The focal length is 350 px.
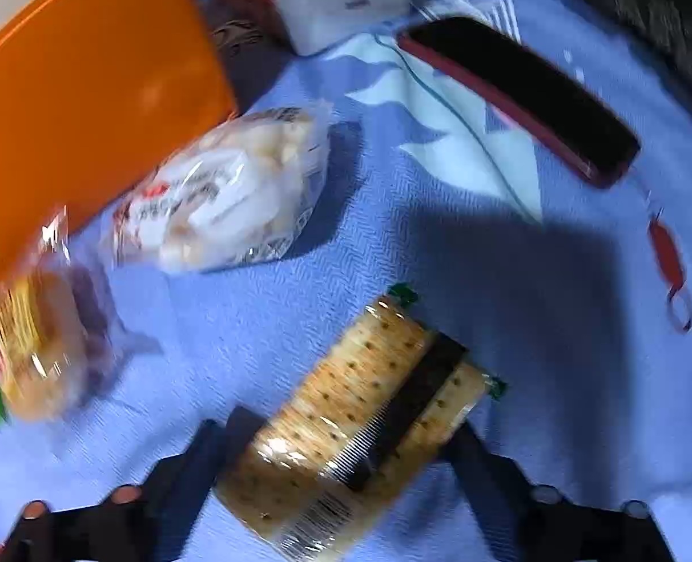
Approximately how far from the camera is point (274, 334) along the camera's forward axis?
13.5cm

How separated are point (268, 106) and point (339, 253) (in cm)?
9.9

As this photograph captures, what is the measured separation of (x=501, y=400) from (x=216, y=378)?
0.369ft

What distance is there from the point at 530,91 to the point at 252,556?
0.28m

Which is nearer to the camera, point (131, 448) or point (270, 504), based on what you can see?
point (270, 504)

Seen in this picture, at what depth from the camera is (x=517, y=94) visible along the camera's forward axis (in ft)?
0.56

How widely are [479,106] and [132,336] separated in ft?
0.72

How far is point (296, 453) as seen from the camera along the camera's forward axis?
97 millimetres

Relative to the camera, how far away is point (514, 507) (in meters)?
0.06

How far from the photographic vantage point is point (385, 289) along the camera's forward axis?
138 millimetres

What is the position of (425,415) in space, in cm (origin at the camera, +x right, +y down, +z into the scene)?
(2.4, 4.0, 9.8)

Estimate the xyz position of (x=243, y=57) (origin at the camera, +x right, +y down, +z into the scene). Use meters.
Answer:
(-0.068, -0.158, 0.201)

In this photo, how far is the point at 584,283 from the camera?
135 millimetres

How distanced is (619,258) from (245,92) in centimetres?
22.4

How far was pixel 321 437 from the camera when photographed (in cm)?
9.8

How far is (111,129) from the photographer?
11.7cm

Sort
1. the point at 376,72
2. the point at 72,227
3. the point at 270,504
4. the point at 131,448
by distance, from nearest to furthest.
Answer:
the point at 270,504 → the point at 131,448 → the point at 72,227 → the point at 376,72

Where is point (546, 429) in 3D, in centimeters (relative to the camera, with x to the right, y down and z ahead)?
(8.0, 5.6, 11.3)

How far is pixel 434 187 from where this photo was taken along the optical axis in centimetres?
14.9

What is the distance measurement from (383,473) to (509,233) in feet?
0.36

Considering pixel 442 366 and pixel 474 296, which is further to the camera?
pixel 474 296

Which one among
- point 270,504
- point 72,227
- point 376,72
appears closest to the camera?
point 270,504

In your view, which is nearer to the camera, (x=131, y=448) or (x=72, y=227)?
(x=131, y=448)
